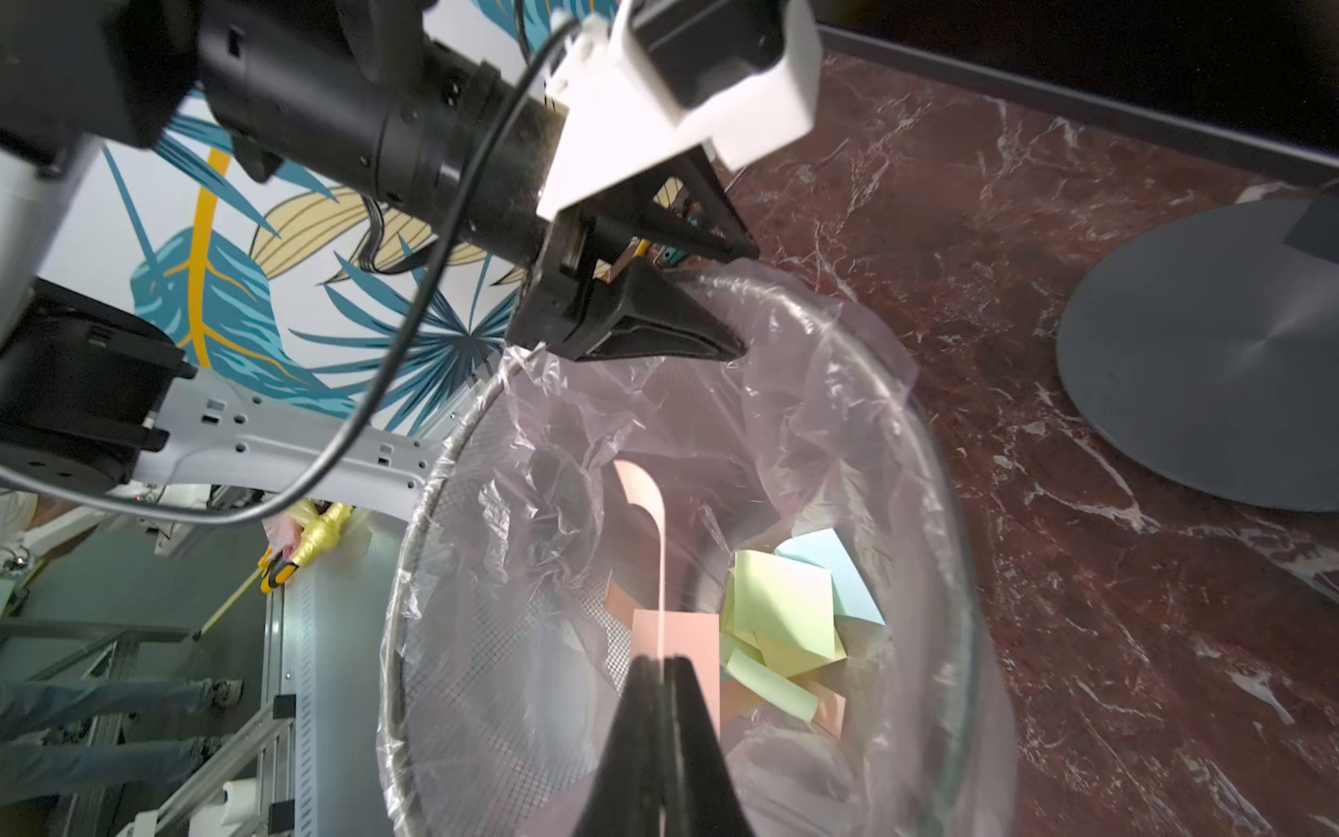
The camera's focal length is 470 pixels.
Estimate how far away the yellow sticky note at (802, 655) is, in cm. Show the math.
Physical span ≈ 5.2 cm
Endpoints: (761, 654), (844, 657)
Span in the image = √((844 − 761)² + (657 − 654)²) = 83 px
Distance = focal length × physical span ÷ span in the image = 470 × 5.2 ÷ 83 = 29.4 cm
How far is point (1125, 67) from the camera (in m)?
0.211
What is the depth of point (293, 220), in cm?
52.3
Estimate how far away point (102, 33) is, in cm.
11.5
